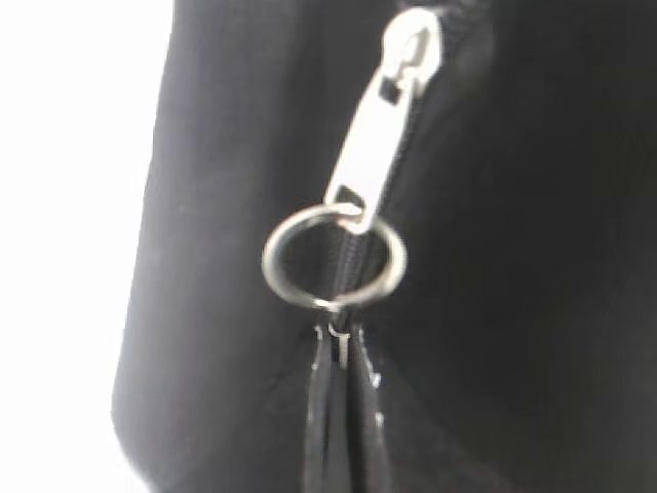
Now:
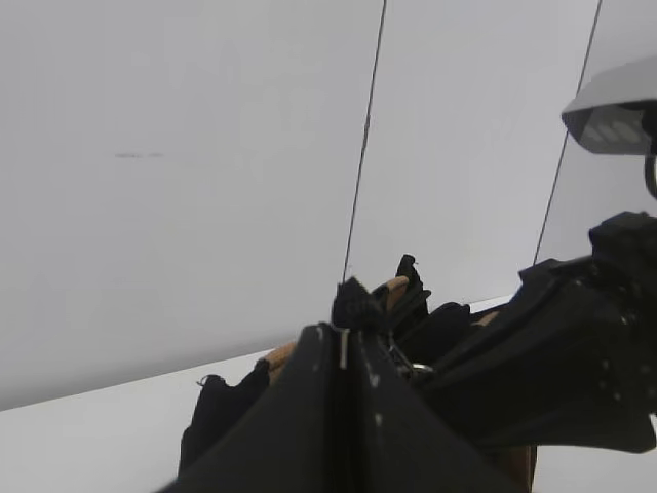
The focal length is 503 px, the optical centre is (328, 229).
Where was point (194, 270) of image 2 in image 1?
out of view
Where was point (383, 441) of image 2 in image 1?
on the gripper
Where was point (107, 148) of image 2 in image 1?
out of view
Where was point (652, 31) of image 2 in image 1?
out of view
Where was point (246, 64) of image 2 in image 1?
out of view
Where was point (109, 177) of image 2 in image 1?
out of view
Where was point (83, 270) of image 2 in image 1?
out of view
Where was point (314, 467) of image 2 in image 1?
on the gripper
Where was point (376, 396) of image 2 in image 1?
on the gripper
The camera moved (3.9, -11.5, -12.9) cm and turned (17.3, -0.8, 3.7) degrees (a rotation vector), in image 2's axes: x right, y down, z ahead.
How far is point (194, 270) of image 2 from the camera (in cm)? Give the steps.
Match in image 1: out of view, so can't triangulate
Depth ≈ 53.7 cm
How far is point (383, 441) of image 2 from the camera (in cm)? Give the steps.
Match in image 1: it moves with the camera, so can't triangulate
Depth ≈ 7.3 cm
